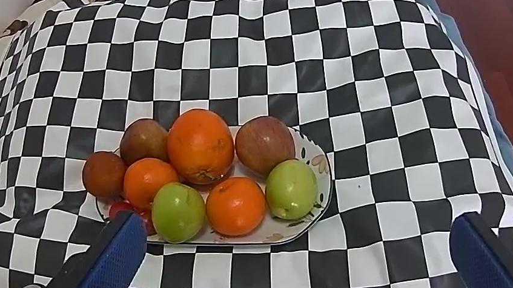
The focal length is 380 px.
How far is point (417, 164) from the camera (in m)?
0.39
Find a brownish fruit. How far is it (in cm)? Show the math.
Location: (263, 143)
Edge pixels: (239, 159), (288, 129)
Apparent span = √((288 - 239)² + (159 - 129)²) = 57 px
Actual span ≈ 6.2 cm
Distance from the camera = focal length × actual span / apparent span = 380 × 6.2 / 57 = 41.3 cm
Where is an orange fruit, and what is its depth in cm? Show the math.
Location: (237, 203)
Edge pixels: (227, 179), (245, 234)
Apparent span = √((245 - 227)² + (234 - 179)²) = 58 px
Actual span ≈ 5.7 cm
Distance from the camera = focal length × actual span / apparent span = 380 × 5.7 / 58 = 37.3 cm
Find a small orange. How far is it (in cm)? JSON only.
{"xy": [146, 176], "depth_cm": 36.6}
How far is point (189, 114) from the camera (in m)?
0.40
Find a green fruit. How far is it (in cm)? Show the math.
Location: (291, 189)
Edge pixels: (285, 160), (297, 219)
Apparent span = √((297 - 285)² + (219 - 160)²) = 60 px
Actual span ≈ 6.0 cm
Distance from the camera = focal length × actual span / apparent span = 380 × 6.0 / 60 = 38.0 cm
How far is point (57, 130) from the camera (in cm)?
42.2
